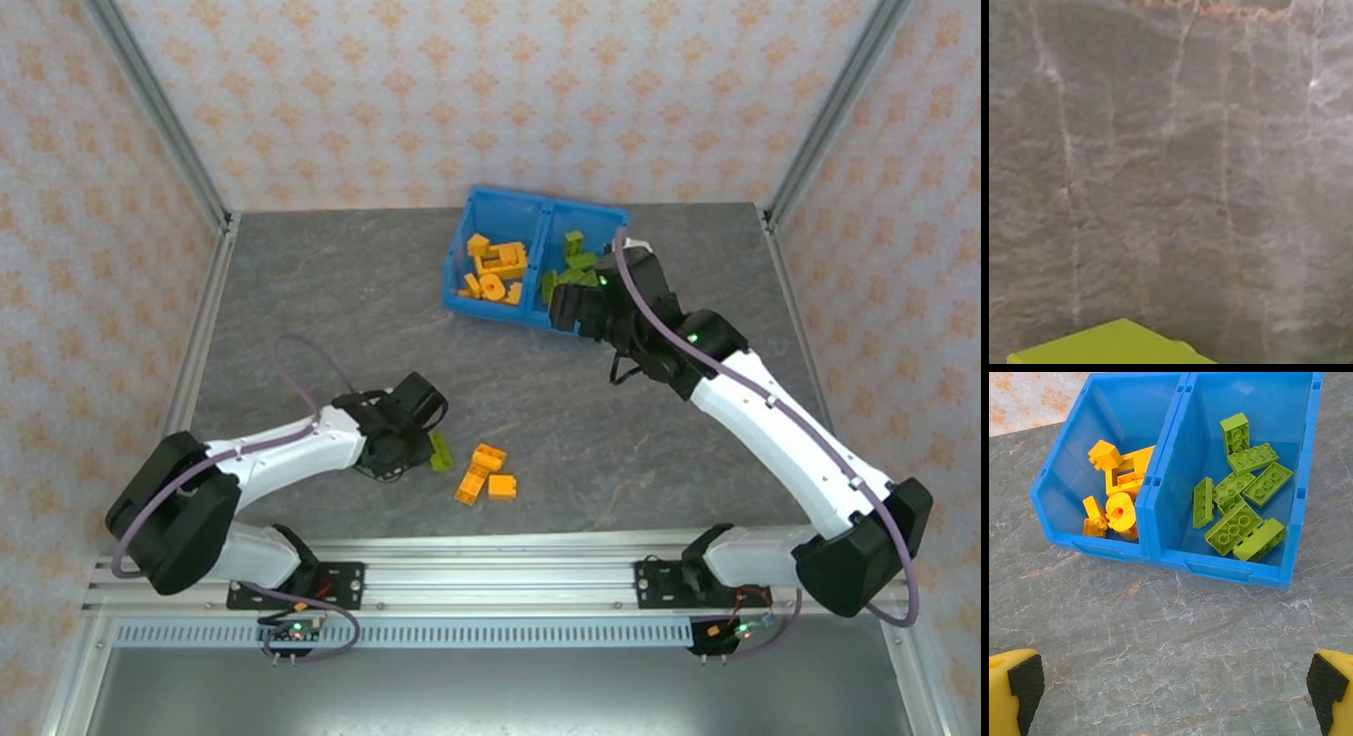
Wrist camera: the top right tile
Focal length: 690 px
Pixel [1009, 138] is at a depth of nine centimetres.
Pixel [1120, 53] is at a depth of nine centimetres.
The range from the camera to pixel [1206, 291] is ten centimetres.
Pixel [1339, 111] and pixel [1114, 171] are three centimetres apart.
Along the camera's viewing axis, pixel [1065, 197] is ten centimetres out.
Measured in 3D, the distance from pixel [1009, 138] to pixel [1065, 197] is one centimetre.
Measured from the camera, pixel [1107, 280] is ten centimetres away.
